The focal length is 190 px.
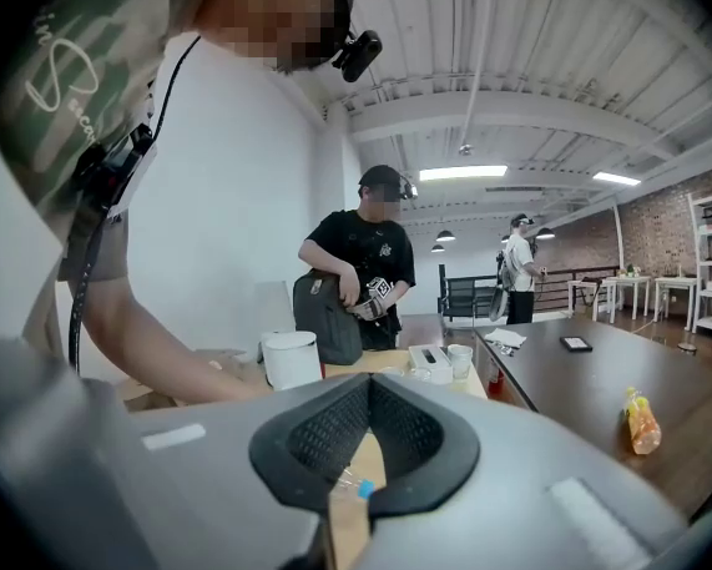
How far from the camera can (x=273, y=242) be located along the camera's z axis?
108.3 centimetres

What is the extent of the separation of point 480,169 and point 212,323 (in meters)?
2.991

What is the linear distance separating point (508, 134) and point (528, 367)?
10.261 feet

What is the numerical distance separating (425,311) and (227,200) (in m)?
6.014

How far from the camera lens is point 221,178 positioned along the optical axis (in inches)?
28.96

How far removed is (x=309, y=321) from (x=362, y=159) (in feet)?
9.736

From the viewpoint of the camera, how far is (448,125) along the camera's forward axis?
1.454m

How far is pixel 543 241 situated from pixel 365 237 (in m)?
5.680

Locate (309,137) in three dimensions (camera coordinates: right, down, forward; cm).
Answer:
(-44.0, -132.9, 143.9)

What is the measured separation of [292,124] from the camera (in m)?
1.204

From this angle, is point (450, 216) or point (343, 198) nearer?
point (343, 198)

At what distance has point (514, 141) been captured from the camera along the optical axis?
183.3cm

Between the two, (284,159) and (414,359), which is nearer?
(414,359)

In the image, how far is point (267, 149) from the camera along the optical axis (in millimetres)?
997

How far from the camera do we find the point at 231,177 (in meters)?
0.788

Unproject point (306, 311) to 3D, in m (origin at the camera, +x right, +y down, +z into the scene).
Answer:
(-0.206, 0.107, 0.763)

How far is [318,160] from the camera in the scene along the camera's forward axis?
5.121 ft

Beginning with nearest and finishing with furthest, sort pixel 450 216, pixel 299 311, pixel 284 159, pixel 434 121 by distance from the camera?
pixel 299 311, pixel 284 159, pixel 434 121, pixel 450 216

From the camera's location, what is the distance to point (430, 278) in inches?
227.87

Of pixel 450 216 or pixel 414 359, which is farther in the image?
pixel 450 216

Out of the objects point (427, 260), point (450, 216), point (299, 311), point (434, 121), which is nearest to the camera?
point (299, 311)

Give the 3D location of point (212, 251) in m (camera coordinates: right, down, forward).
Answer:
(-0.630, -0.145, 0.720)

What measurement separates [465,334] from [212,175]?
3634 mm
